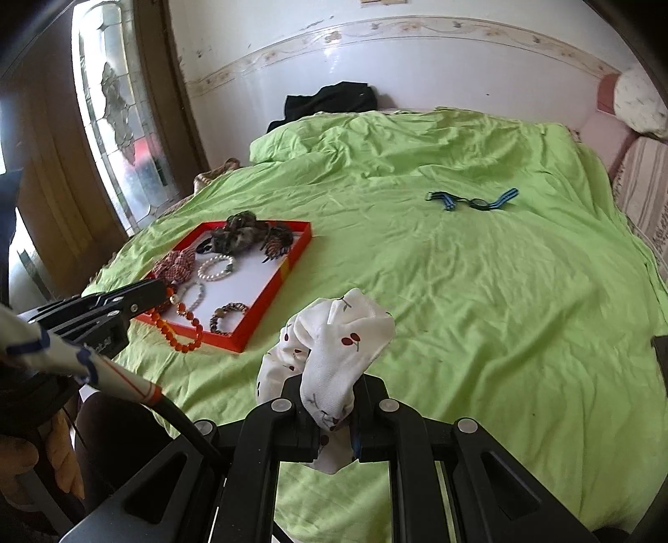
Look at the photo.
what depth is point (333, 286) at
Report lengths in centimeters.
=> 34.2cm
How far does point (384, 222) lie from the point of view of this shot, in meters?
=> 0.449m
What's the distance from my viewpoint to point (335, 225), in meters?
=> 0.467m
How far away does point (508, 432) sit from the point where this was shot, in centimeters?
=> 15.5cm
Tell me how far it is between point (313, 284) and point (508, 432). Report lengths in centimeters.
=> 29.4cm
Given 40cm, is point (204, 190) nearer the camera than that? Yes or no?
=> no
